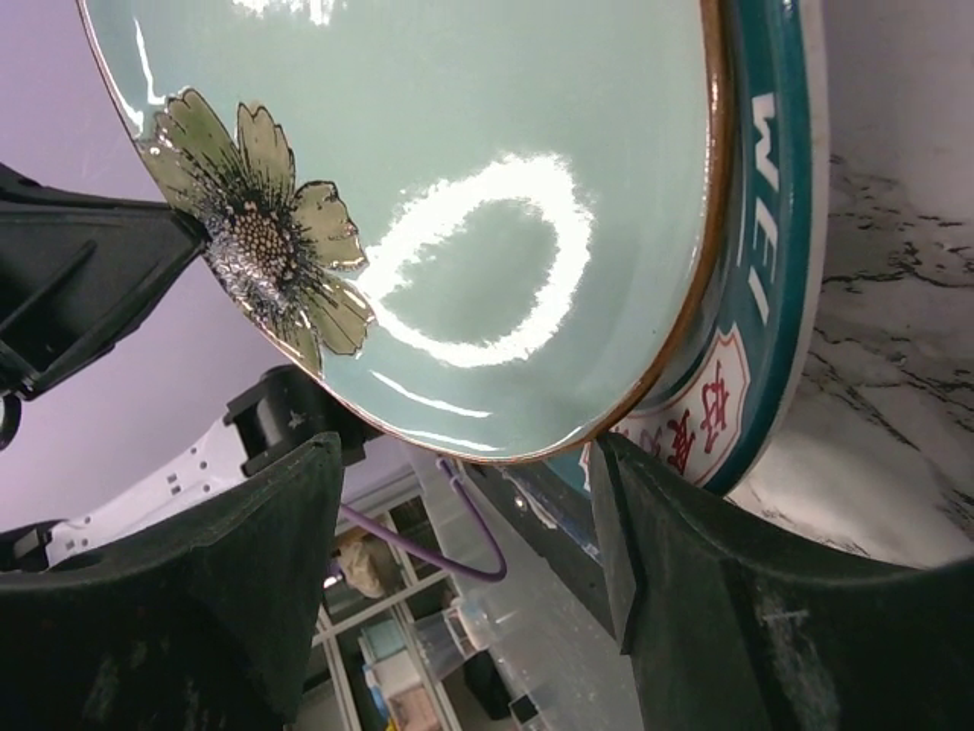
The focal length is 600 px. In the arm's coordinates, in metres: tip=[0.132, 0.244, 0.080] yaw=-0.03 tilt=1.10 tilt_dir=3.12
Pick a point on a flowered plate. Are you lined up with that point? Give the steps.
Flowered plate: pixel (454, 198)
Where the gripper would land if lowered vertically: (534, 419)
Gap right in the image ≈ -0.044 m
Gap up in the image ≈ 0.040 m
Image right, in the arm's axes = (cos(yaw), sin(yaw)) = (cos(-0.03), sin(-0.03)) = (1.000, -0.030)
Image up, in the arm's axes = (-sin(yaw), cos(yaw)) = (0.030, 1.000)
Move = gap right · image right + gap up · image up = -0.044 · (1.000, -0.030) + 0.040 · (0.030, 1.000) = (-0.043, 0.041) m
New position = tip + move = (0.132, 0.244) + (-0.043, 0.041) = (0.089, 0.285) m
Distance to move = √((-0.043)² + 0.041²) = 0.059 m
Lined up (within 0.02 m)? 0.059 ≥ 0.02, so no
